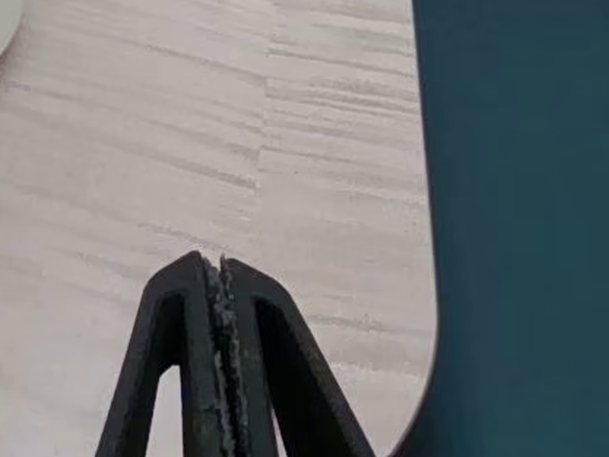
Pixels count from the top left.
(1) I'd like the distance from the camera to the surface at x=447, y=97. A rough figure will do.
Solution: Maybe 97 centimetres.
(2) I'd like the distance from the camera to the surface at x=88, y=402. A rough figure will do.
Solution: Maybe 27 centimetres.
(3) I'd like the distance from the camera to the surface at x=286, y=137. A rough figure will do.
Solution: Maybe 38 centimetres.
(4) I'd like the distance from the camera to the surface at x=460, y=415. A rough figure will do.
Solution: Maybe 69 centimetres.
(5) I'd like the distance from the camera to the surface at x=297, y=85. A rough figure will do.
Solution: Maybe 41 centimetres.
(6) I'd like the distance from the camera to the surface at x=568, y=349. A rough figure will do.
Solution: Maybe 76 centimetres.
